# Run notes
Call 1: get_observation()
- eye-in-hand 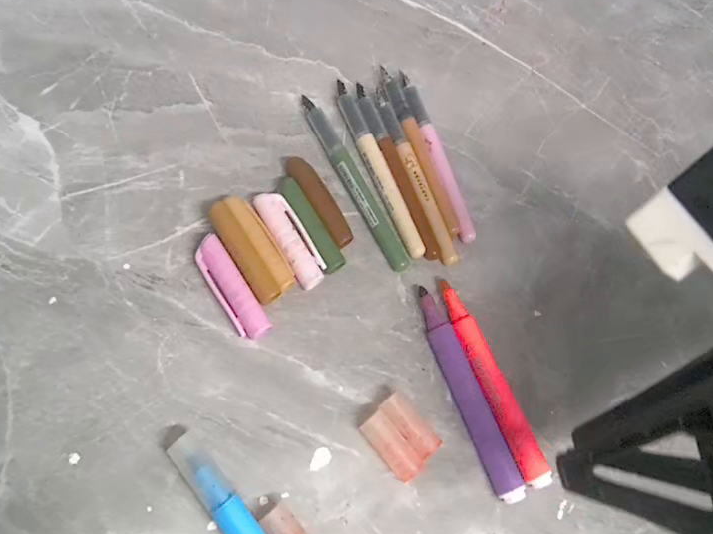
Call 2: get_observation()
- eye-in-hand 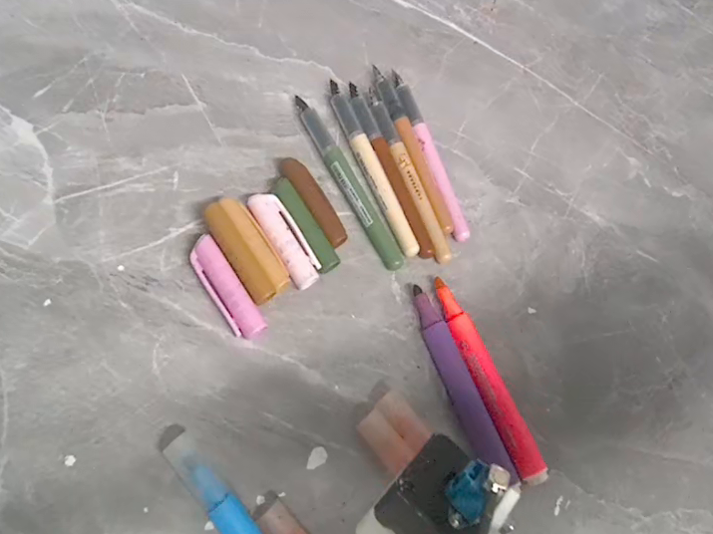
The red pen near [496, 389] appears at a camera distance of 38.8 cm.
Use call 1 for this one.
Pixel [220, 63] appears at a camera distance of 42.1 cm.
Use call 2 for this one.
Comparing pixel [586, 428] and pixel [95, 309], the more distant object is pixel [586, 428].
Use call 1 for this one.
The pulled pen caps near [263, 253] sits 36.3 cm from the camera.
